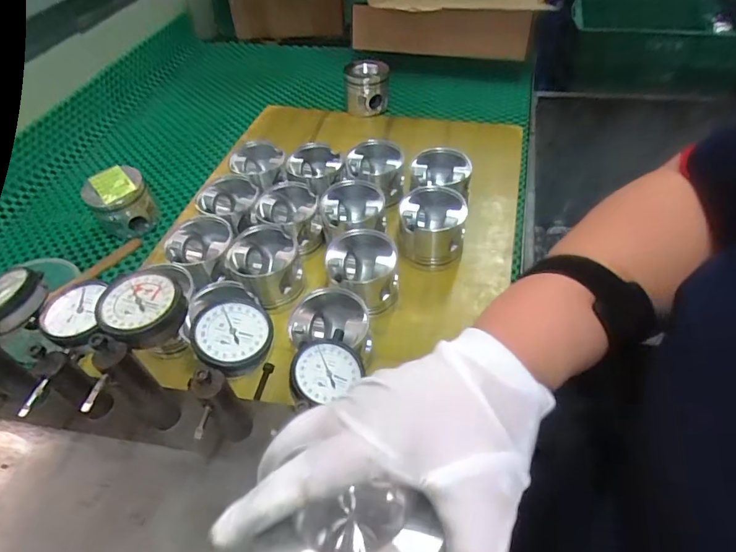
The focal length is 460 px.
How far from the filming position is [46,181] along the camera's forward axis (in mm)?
893

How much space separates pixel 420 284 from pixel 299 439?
16.53 inches

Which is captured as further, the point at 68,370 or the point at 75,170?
the point at 75,170

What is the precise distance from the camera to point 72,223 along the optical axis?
2.646ft

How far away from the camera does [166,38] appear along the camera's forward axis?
1.15 m

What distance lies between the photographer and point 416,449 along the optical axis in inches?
7.89

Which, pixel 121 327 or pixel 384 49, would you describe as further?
pixel 384 49

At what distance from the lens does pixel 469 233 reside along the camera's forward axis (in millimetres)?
677

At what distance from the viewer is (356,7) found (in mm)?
1030

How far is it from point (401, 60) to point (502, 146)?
33.2cm

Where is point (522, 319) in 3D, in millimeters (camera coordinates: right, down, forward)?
(84, 23, 254)

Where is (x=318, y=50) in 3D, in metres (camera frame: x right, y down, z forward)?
(-0.148, -0.674, 1.388)

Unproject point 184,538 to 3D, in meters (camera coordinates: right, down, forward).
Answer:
(-0.116, 0.167, 0.295)

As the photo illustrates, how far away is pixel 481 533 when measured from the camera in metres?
0.19

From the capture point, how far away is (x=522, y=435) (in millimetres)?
204

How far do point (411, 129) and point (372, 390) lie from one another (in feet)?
2.80

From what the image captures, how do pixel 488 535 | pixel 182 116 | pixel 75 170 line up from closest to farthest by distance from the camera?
pixel 488 535, pixel 75 170, pixel 182 116

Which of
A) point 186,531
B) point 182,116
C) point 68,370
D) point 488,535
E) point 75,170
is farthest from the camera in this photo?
point 182,116

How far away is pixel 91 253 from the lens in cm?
74.7

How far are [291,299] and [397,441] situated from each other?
1.363ft

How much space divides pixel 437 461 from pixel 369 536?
0.167 ft

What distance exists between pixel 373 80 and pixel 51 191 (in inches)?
25.97

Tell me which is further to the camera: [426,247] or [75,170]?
[75,170]
